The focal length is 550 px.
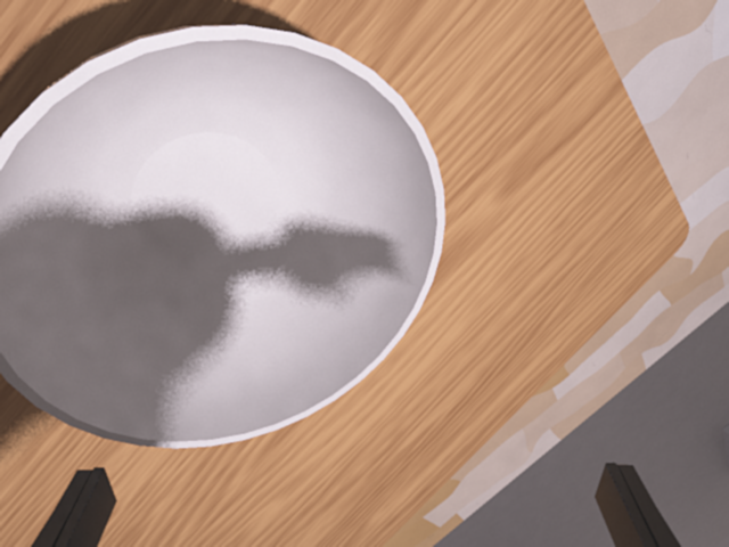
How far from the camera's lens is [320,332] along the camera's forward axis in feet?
0.734

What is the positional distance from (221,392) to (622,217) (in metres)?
0.245

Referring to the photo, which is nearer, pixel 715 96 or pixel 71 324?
pixel 71 324

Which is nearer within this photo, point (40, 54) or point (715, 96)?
point (40, 54)

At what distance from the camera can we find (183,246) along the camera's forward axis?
0.211m

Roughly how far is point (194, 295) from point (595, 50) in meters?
0.207

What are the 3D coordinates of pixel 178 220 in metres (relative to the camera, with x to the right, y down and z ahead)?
(-0.069, -0.020, 0.204)

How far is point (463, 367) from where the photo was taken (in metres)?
0.330

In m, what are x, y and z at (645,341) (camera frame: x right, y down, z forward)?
(0.210, 0.051, 0.410)

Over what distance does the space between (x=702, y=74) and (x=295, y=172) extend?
229mm

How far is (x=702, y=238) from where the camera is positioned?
37.1 centimetres

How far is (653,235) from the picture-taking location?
0.342m

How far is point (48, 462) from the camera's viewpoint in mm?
240

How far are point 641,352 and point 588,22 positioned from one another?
10.62 inches

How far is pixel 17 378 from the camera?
0.152 metres

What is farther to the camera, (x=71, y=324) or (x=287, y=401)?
(x=287, y=401)

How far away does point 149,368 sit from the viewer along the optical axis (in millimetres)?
201

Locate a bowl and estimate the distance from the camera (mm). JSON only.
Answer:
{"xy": [211, 235], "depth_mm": 213}
